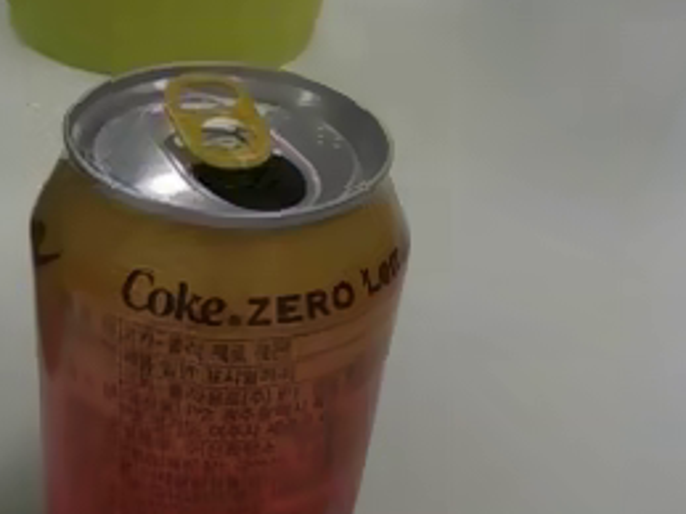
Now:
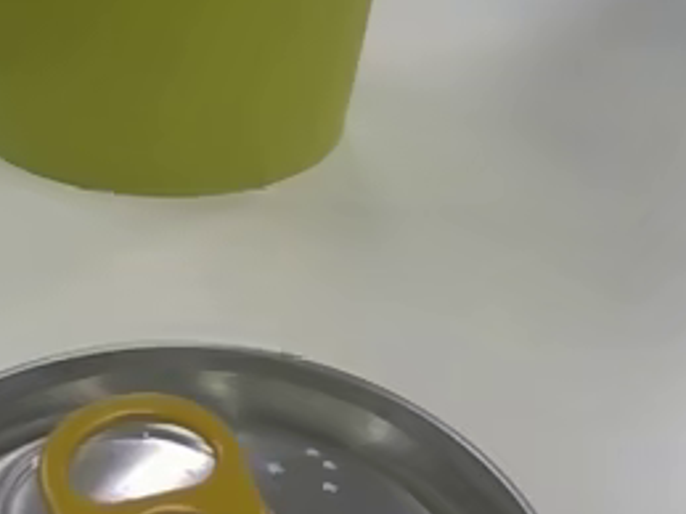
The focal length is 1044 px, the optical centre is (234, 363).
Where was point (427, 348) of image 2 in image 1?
hidden
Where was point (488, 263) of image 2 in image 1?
[428, 130]
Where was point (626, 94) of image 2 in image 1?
[555, 5]
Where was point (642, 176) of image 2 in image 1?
[559, 68]
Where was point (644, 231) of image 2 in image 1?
[555, 108]
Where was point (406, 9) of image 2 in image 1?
out of view
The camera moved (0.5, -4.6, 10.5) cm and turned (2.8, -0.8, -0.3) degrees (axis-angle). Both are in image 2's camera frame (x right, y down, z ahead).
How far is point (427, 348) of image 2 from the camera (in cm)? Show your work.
In image 1: hidden, so can't triangulate
Depth by eye ≈ 32.4 cm
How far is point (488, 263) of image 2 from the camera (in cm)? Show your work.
In image 1: (428, 130)
Lens distortion: small
Corrected for the turn = (428, 130) rotated by (-2.8, 0.8, 0.3) degrees = (442, 184)
Shift in y = 184 − 263 = -79 px
Pixels from centre = 184 − 363 = -179 px
Depth = (focal length × move down − pixels from centre × move ahead) / shift = (1044 × (-4.6) − (-179) × 10.5) / (-79) = (-4802.4 − (-1879.5)) / (-79) = -2922.9 / (-79) = 37.0 cm
